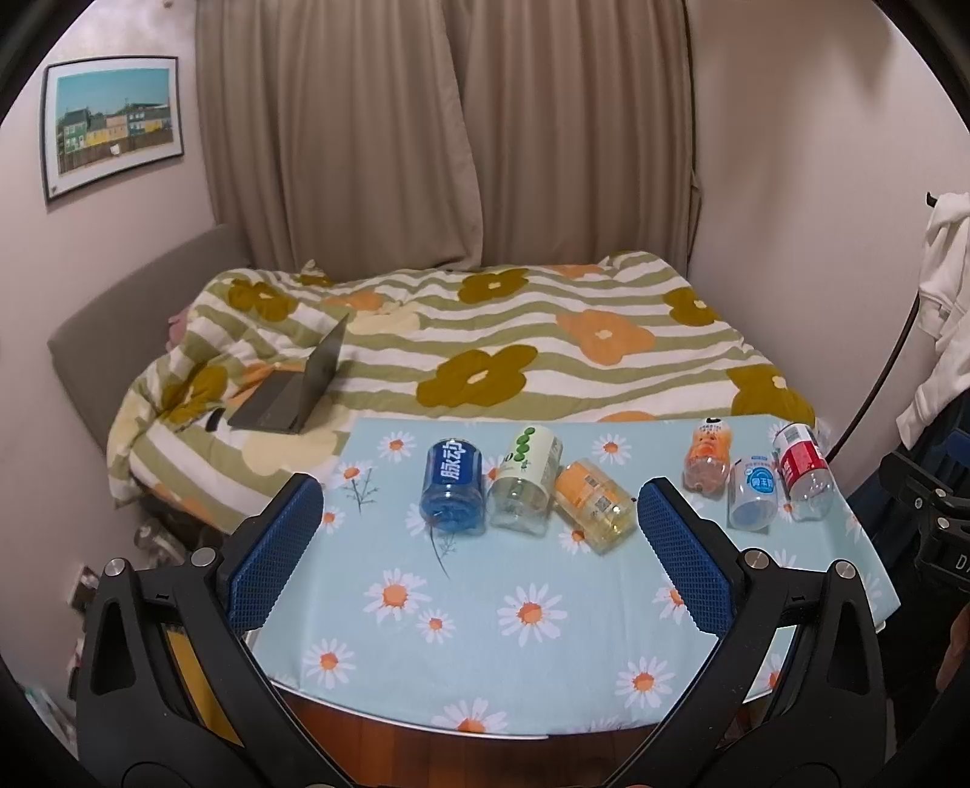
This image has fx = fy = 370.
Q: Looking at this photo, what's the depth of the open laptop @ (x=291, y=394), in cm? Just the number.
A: 91.0
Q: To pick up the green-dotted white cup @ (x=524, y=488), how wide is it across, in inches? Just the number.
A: 2.4
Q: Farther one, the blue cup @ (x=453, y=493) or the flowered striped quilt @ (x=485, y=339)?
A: flowered striped quilt
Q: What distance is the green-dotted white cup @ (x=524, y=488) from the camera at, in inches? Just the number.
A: 14.3
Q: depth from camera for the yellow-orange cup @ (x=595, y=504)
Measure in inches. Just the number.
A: 13.3
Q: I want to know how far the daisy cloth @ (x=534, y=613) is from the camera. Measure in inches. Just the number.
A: 11.7
